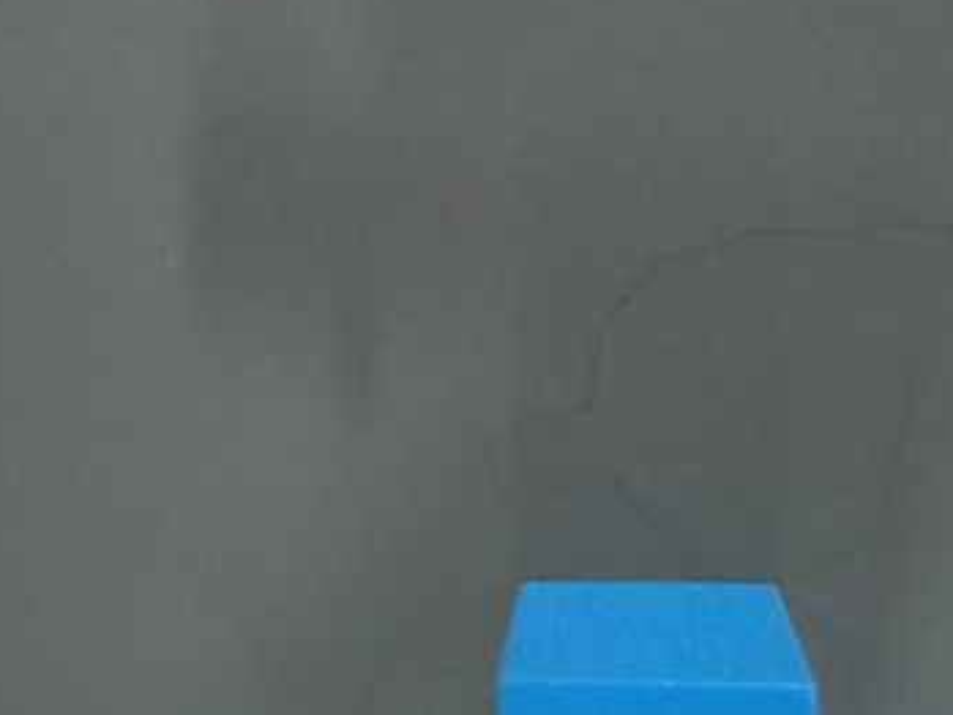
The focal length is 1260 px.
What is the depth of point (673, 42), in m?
0.239
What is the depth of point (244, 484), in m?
0.243
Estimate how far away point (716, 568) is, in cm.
23.7
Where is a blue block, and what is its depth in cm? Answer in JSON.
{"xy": [656, 705], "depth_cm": 18.6}
